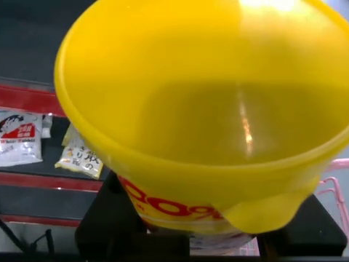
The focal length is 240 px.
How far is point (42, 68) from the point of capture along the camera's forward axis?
13.74 inches

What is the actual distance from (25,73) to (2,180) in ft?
1.63

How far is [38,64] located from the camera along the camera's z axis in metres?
0.35

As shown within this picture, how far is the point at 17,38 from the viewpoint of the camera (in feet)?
1.23

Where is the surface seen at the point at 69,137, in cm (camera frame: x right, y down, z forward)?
(-31.9, 2.2, 72.2)

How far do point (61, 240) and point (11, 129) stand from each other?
22.73 inches

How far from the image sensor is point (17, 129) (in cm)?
68.4

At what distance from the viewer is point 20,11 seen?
1.345ft

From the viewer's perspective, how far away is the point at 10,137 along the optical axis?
26.62 inches

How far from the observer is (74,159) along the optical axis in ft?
2.25

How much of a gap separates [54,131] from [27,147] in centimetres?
8.9

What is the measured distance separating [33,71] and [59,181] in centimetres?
43.5

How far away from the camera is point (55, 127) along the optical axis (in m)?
0.75

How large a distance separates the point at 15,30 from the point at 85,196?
790 mm

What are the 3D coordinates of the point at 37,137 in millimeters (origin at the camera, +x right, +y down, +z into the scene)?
(-400, 19, 690)

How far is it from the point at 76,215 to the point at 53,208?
100 millimetres

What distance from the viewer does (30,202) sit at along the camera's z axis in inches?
39.04

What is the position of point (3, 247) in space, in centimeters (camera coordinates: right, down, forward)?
(-70.7, 47.9, 98.3)
